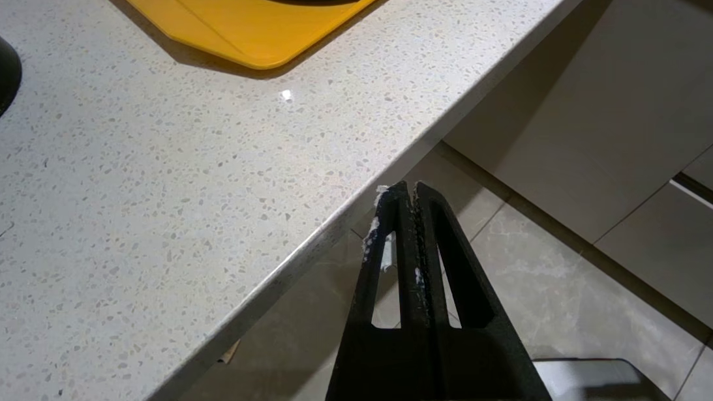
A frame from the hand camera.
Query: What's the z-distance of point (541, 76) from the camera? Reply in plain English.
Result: Seen from the camera, point (541, 76) lies at a depth of 31.4 in.
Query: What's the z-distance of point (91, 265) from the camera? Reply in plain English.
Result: Seen from the camera, point (91, 265) lies at a depth of 10.6 in.
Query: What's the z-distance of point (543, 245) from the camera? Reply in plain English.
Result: Seen from the camera, point (543, 245) lies at a depth of 44.4 in.
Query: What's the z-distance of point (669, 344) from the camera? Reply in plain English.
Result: Seen from the camera, point (669, 344) lies at a depth of 38.7 in.
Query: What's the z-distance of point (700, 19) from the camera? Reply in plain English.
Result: Seen from the camera, point (700, 19) lies at a depth of 21.5 in.
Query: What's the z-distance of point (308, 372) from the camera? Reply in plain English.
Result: Seen from the camera, point (308, 372) lies at a depth of 39.9 in.
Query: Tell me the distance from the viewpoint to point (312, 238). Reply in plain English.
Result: The depth of point (312, 238) is 10.7 in.
